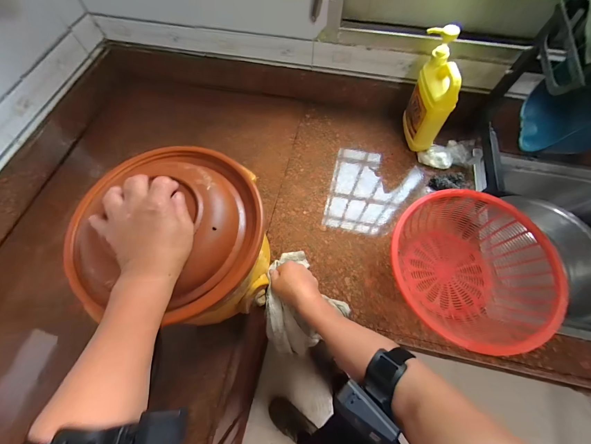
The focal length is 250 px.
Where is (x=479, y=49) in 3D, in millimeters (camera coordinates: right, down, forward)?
(387, -362, 527)

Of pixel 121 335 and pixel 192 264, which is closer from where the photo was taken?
pixel 121 335

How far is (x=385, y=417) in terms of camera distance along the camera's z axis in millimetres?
271

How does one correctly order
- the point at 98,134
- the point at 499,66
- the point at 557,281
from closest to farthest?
the point at 557,281, the point at 499,66, the point at 98,134

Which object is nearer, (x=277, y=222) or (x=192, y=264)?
(x=192, y=264)

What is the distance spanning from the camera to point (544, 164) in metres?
0.618

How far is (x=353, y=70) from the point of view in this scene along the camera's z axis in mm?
626

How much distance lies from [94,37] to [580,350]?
1.308 meters

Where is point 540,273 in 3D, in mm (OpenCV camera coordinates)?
(431, 90, 441)

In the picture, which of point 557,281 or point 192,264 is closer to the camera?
point 192,264

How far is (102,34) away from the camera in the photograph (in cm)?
68.2

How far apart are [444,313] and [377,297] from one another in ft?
0.415

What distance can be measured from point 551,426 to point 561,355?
1257 mm

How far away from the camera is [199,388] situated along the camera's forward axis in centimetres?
43.8

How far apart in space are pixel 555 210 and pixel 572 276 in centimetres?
18.0

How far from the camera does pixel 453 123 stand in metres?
0.668

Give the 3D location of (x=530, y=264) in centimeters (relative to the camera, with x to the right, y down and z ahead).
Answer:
(43.0, 7.7, 45.9)

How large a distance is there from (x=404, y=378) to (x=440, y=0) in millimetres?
769

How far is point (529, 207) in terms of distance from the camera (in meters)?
0.779

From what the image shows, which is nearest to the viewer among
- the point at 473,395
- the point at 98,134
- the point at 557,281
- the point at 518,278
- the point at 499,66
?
the point at 557,281

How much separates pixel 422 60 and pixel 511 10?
0.163 m

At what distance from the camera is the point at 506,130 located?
25.17 inches

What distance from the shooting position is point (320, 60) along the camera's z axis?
620mm
